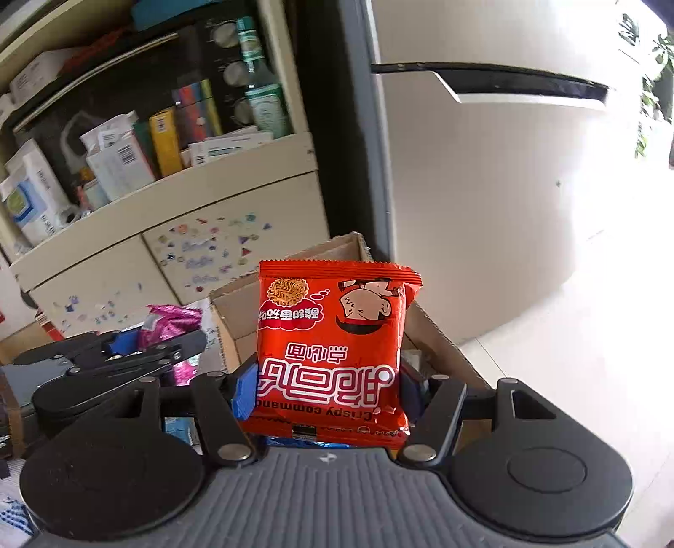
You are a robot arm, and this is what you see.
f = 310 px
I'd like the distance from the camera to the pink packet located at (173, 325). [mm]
201 mm
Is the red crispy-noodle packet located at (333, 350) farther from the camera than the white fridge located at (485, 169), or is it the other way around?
the white fridge
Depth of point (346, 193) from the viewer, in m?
0.526 m
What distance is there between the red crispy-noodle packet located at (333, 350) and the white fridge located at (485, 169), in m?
0.374 m
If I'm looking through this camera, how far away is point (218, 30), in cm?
30.9 cm
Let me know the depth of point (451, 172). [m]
0.360 m
